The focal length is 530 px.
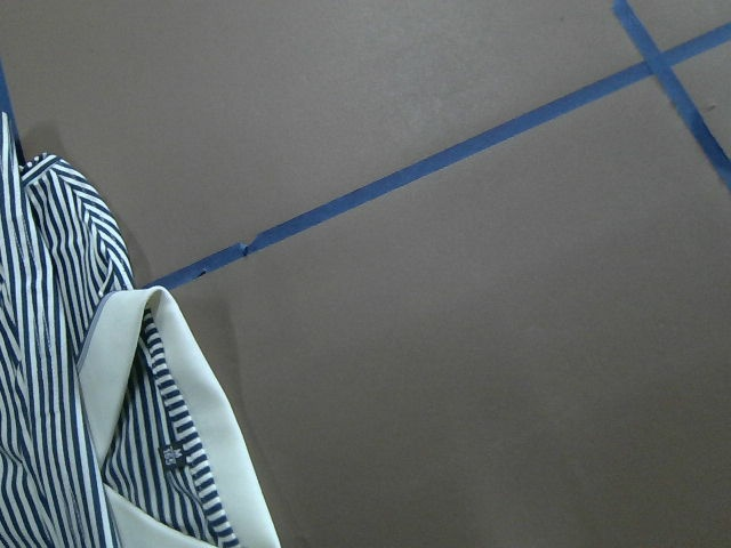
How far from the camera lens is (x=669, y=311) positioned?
0.278 m

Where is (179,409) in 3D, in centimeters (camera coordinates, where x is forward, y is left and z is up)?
(28.4, 10.1, -7.4)

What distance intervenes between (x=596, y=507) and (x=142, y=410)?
0.792ft

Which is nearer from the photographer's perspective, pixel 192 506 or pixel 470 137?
pixel 192 506

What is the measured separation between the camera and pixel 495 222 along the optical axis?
30.3 cm

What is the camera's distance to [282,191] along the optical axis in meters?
0.328

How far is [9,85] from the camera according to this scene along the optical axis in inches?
15.01

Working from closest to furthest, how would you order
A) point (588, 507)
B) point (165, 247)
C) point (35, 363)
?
point (588, 507) < point (35, 363) < point (165, 247)

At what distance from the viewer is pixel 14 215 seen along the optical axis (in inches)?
12.36

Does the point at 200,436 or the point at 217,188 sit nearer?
the point at 200,436

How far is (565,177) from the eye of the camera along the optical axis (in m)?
0.302

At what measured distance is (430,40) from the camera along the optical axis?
0.335 m

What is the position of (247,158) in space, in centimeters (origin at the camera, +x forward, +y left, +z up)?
(33.7, 7.6, 7.3)

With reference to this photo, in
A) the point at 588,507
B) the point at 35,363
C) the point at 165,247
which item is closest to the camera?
the point at 588,507

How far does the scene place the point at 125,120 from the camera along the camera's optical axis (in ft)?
1.176

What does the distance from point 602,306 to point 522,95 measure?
0.437 ft

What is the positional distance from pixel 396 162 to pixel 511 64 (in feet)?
0.303

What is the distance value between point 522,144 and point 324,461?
0.213 metres

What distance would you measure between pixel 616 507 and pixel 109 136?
1.238ft

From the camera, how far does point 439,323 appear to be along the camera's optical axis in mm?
296

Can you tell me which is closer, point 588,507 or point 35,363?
point 588,507

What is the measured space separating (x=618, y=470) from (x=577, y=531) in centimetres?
3.7

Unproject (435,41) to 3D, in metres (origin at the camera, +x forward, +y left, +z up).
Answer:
(0.334, -0.043, 0.146)
